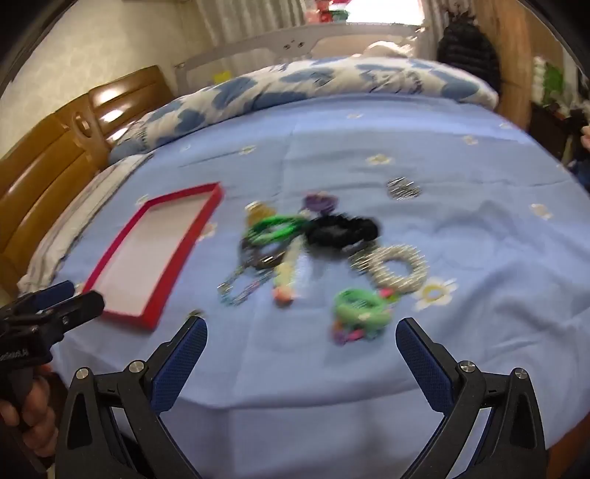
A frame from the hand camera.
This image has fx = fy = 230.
From the lens, the surface at 165,390 is about 6 cm away.
The surface at 150,143 and the surface at 206,422 are 114 cm apart.
Measured from the camera, the surface at 188,283 is 26 cm away.
The camera sees the surface at 206,422 at a depth of 14 cm.
The surface at 310,223 and the surface at 165,390 are 24 cm apart.
From the surface at 181,119 to the surface at 225,303 it is 98 cm.
Seen from the camera, the surface at 225,303 lies at a depth of 23 cm.
From the look of it, the surface at 181,119 is 80 cm from the camera.
